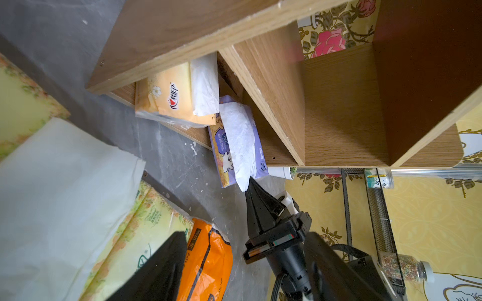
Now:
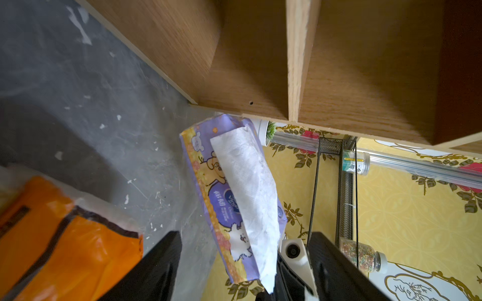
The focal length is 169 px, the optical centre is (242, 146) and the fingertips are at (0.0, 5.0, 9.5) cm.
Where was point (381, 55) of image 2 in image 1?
[347, 115]
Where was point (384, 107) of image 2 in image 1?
[355, 147]
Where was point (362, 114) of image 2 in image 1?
[343, 153]
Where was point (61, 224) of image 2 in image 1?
[208, 235]
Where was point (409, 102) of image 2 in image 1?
[370, 142]
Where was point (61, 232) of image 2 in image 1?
[209, 239]
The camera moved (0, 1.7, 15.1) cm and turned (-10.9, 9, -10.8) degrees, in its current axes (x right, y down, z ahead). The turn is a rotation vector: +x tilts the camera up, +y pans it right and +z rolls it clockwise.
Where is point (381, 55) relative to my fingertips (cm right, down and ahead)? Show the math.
In image 1: (347, 115)
Lens distortion: small
Corrected for the turn = (347, 115) rotated by (10.9, -9, 10.8) degrees = (323, 102)
Disparity in x = 323 - 381 = -58 px
Pixels from centre = 323 - 242 = 81 px
Depth = (focal length * move right - pixels from centre * move ahead) / disparity = (169 * 0 - 81 * 15.1) / (-58) = (0 - 1223.1) / (-58) = -1223.1 / (-58) = 21.1 cm
Right of the camera ≈ 17.5 cm
Down from the camera ≈ -10.7 cm
From the fingertips = (right, down, depth) - fingertips = (17.5, -10.7, 21.1) - (0.0, 5.0, 9.5) = (17.5, -15.7, 11.6) cm
Between the fingers? no
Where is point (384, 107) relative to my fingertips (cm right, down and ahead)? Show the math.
In image 1: (355, 147)
Lens distortion: small
Corrected for the turn = (355, 147) rotated by (10.9, -9, 10.8) degrees = (321, 133)
Disparity in x = 321 - 384 = -63 px
Pixels from centre = 321 - 242 = 79 px
Depth = (focal length * move right - pixels from centre * move ahead) / disparity = (169 * 0 - 79 * 15.1) / (-63) = (0 - 1192.9) / (-63) = -1192.9 / (-63) = 18.9 cm
Right of the camera ≈ 16.0 cm
Down from the camera ≈ -4.1 cm
From the fingertips = (right, down, depth) - fingertips = (16.0, -4.1, 18.9) - (0.0, 5.0, 9.5) = (16.0, -9.1, 9.4) cm
Between the fingers? no
